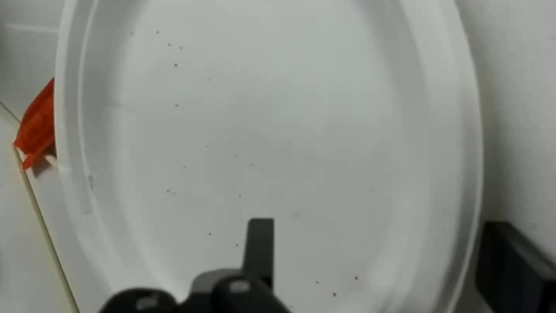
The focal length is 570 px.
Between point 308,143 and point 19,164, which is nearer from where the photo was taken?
point 308,143

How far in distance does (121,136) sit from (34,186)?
0.137 m

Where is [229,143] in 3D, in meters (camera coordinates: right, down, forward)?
(-0.020, -0.005, 0.233)

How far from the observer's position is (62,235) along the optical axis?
36.8 centimetres

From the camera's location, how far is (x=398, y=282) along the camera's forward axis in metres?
0.177

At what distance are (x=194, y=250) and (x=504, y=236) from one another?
0.145 meters

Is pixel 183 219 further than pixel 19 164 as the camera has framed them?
No

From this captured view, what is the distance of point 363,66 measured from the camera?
0.610 ft

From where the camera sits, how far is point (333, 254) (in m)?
0.201

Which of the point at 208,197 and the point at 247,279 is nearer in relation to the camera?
the point at 247,279

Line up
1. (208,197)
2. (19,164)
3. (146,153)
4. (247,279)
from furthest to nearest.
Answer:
(19,164), (146,153), (208,197), (247,279)

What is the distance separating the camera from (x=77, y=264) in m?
0.358

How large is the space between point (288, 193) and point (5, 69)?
281 millimetres

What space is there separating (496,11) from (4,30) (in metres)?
0.341

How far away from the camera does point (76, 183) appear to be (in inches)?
11.42

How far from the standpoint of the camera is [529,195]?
6.33 inches

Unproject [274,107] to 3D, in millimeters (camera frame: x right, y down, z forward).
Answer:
(-2, -18, 215)

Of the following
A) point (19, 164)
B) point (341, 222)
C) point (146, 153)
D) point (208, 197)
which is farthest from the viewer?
point (19, 164)

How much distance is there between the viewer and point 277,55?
21.2 centimetres

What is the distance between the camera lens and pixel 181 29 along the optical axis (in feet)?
0.818

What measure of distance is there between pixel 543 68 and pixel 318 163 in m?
0.078

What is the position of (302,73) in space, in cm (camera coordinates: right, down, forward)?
(0.9, -2.9, 20.4)

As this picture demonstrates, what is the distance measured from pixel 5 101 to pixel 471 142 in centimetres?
35.3
